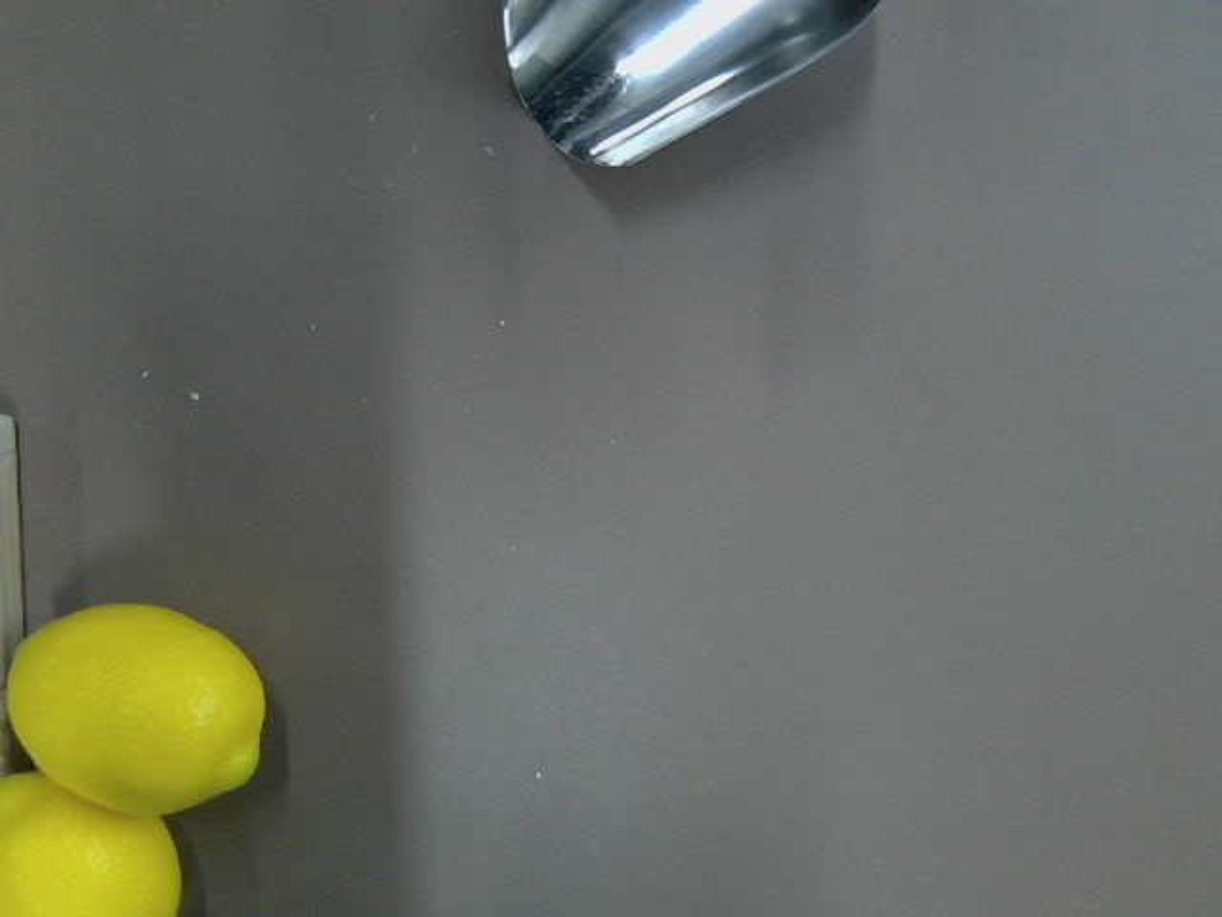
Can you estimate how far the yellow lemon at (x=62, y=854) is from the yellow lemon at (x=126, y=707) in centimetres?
around 5.9 centimeters
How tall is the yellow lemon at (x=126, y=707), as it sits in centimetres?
around 5.9 centimeters
